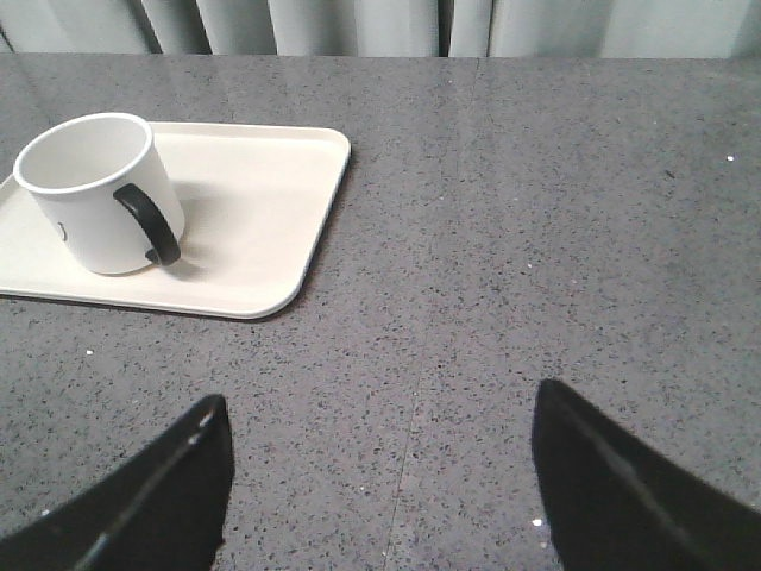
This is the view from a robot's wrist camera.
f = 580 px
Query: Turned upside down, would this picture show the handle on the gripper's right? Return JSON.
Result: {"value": "yes"}
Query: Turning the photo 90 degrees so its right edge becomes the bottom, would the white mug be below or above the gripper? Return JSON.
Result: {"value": "above"}
